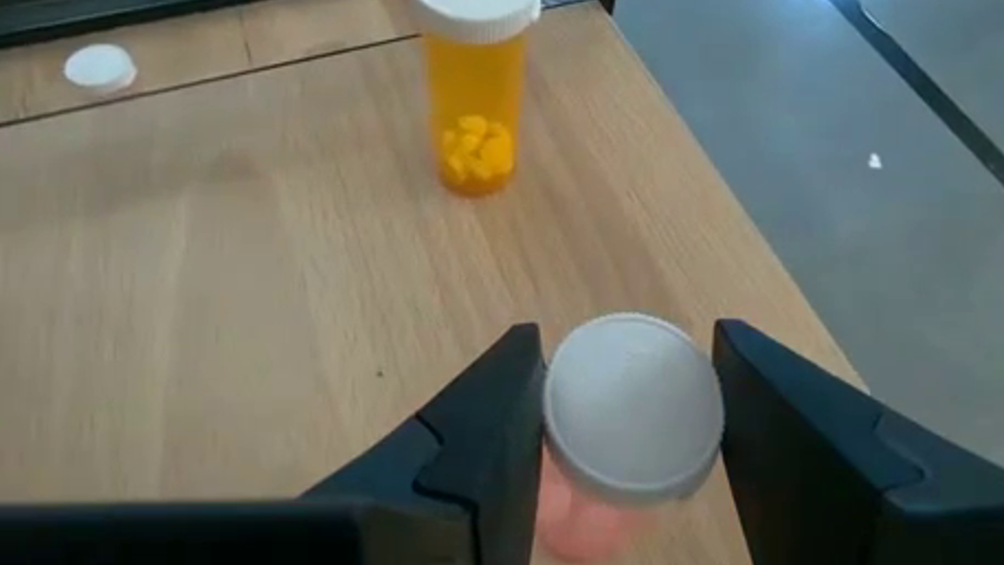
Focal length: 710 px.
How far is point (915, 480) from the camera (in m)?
0.06
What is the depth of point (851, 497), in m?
0.06
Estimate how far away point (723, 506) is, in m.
0.15
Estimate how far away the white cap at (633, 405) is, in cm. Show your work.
Real size ≈ 2.5 cm
Edges: (633, 315), (633, 504)
Size in pixels = 504 − 315 = 189 px
Distance = focal length × real size / size in pixels = 710 × 2.5 / 189 = 9.4 cm
